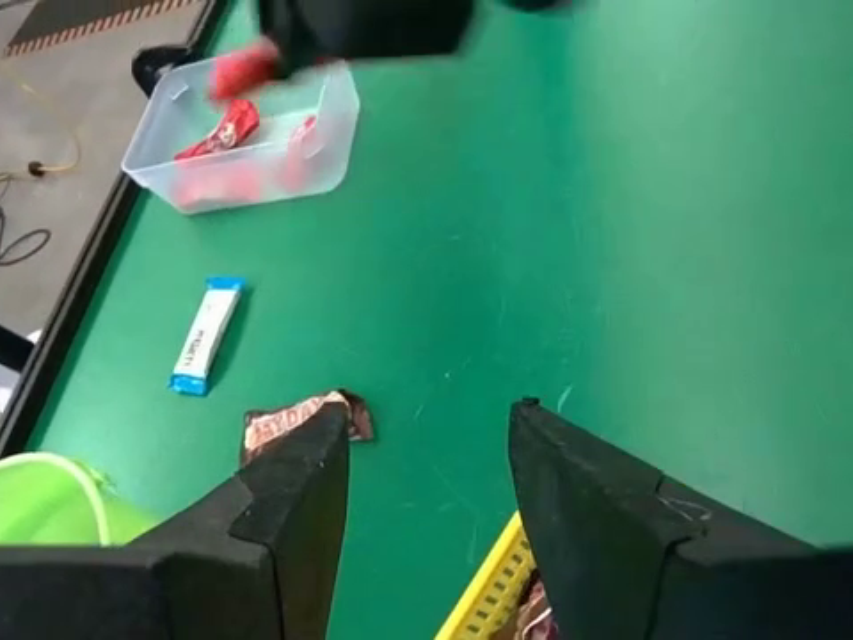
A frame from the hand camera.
Is the gripper going to be short of the brown PayDay bar at pixel (269,424) even after moving 5 inches in the direction it points? (yes/no) Yes.
What lateral offset separates the brown PayDay bar at pixel (269,424) from the gripper's fingertips? Left by 3.1 inches.
